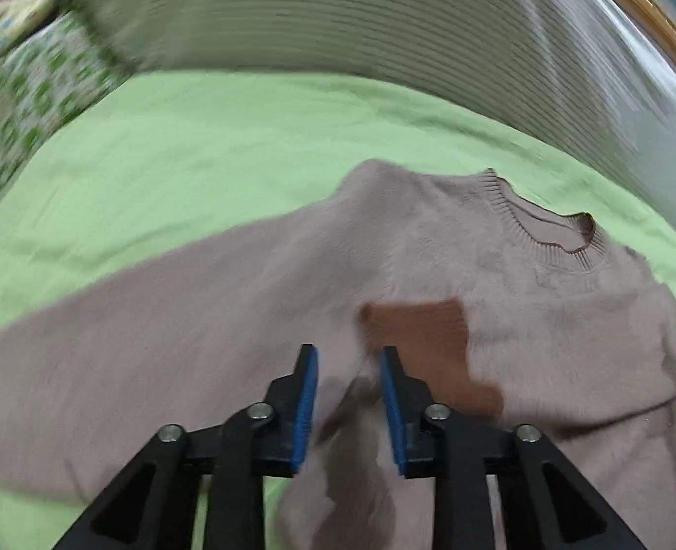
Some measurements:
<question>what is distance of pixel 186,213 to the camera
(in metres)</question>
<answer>Looks like 0.202 metres.</answer>
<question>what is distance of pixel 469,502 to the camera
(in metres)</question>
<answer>Looks like 0.045 metres.</answer>
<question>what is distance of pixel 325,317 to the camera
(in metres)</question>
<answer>Looks like 0.152 metres.</answer>
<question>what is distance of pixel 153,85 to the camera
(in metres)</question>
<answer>Looks like 0.252 metres.</answer>
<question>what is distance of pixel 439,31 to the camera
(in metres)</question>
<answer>Looks like 0.246 metres.</answer>
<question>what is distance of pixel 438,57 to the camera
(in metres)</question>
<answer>Looks like 0.271 metres.</answer>
